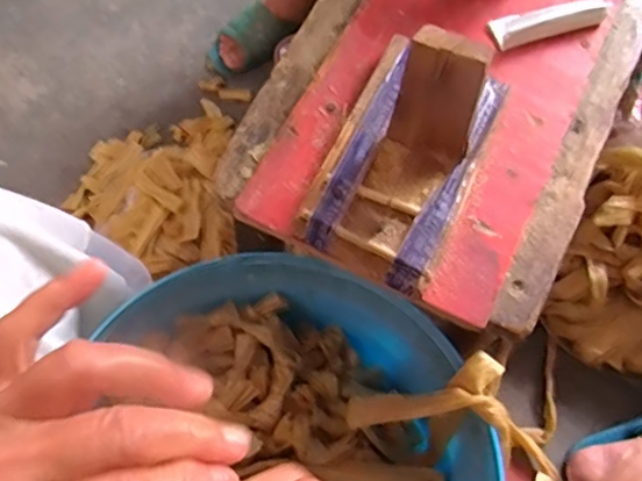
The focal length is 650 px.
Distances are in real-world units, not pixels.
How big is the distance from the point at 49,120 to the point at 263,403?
0.61 metres

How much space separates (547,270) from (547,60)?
6.27 inches

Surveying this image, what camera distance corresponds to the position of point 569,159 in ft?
1.47

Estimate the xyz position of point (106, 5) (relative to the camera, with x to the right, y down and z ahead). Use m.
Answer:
(-0.335, -0.367, 1.006)

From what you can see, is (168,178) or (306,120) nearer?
(306,120)

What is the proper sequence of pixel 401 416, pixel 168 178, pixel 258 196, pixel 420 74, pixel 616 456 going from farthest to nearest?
pixel 168 178
pixel 616 456
pixel 401 416
pixel 258 196
pixel 420 74

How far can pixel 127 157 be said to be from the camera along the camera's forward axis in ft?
2.92

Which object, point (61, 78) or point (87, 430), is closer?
point (87, 430)

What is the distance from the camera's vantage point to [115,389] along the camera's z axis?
21.7cm

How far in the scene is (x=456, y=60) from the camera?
1.158ft

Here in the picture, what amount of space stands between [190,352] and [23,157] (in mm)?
490

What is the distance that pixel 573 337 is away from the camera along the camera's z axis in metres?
0.80

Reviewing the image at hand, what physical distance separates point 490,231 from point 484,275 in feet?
0.10

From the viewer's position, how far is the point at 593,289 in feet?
2.48

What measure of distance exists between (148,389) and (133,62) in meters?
0.85

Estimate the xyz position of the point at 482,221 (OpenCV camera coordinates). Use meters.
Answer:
(0.101, -0.012, 0.410)

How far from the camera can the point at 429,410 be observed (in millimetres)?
445

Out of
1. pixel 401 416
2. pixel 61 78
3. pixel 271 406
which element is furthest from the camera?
pixel 61 78

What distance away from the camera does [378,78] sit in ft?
1.40

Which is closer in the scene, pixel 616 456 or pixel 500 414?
pixel 500 414

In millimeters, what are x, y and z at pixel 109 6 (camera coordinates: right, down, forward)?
(-329, -365, 1006)

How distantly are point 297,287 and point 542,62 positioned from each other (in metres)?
0.25

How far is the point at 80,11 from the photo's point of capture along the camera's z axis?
99.8 cm
